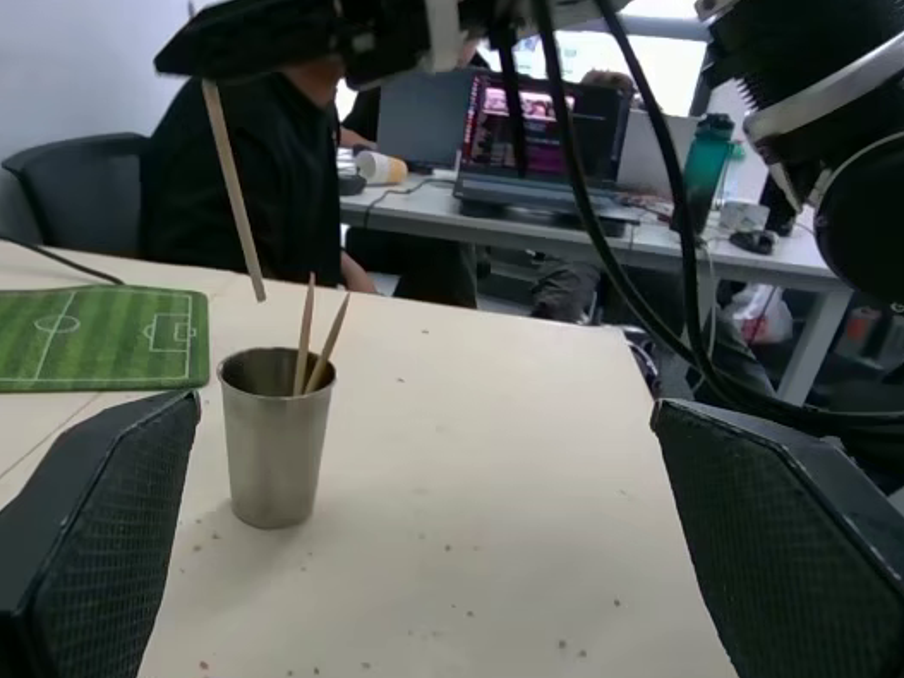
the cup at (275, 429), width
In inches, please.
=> I'd estimate 2.0 in.
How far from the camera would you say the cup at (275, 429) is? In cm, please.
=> Roughly 34.1 cm from the viewpoint.
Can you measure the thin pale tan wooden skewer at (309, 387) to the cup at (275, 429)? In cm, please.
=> That's roughly 3.7 cm.
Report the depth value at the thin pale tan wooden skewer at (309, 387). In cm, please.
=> 36.7 cm, roughly.
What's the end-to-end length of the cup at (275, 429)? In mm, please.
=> I'd say 99 mm.
